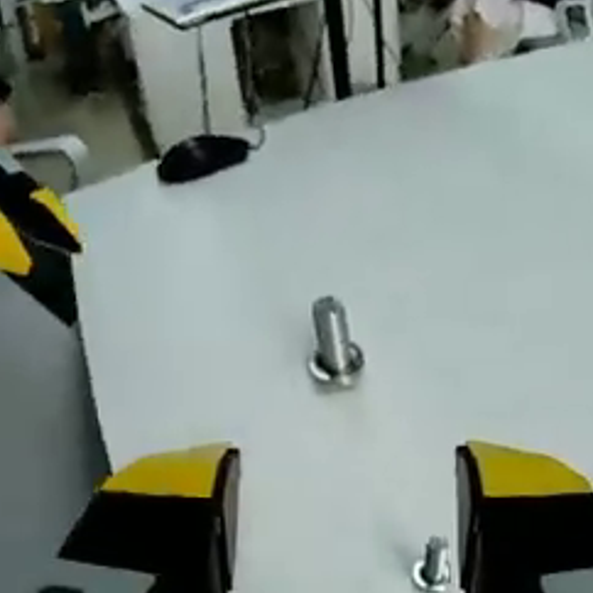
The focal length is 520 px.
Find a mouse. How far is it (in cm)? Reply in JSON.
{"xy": [199, 155], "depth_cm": 59.1}
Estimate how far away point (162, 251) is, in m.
0.482
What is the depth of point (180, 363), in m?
0.361
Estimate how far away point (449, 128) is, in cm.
63.3
